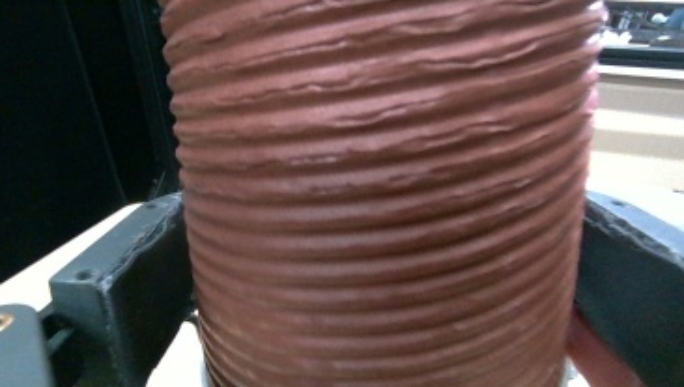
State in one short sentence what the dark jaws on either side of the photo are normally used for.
They are used to grip and hold objects.
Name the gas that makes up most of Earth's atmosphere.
Nitrogen gas
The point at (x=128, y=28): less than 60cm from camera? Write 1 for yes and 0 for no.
0
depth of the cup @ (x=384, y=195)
5.2cm
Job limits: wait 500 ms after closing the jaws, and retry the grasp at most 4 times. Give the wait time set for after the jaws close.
500 ms
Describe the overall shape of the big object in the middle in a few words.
A roughly round, slightly tapered cylinder
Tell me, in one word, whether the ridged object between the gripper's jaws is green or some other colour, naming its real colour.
Brown
